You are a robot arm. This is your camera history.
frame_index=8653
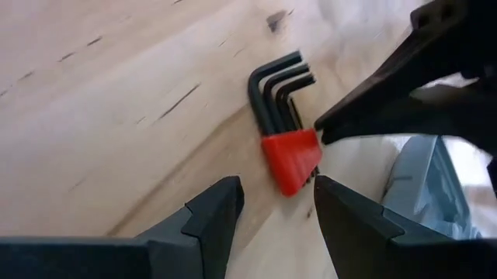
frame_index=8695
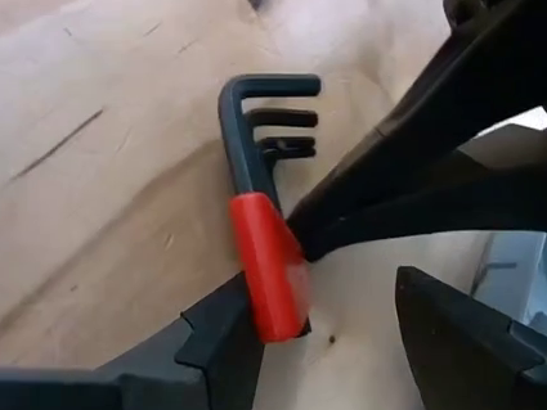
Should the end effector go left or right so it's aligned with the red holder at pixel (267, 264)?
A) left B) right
A

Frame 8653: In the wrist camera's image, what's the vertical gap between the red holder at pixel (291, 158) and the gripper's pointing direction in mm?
6 mm up.

